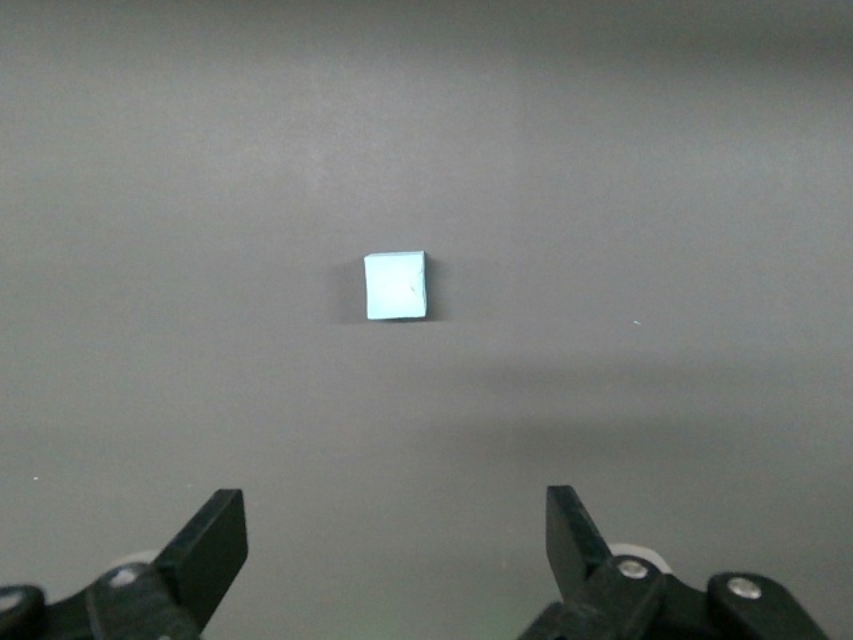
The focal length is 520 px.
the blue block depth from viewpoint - 509 millimeters
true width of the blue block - 57 millimeters
